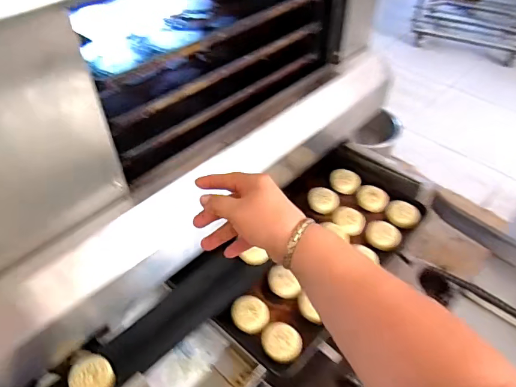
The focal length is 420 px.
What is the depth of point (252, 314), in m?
0.877
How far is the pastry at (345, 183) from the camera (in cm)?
115.5
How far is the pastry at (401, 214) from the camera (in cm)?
108.4
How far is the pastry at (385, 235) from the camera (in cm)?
103.3
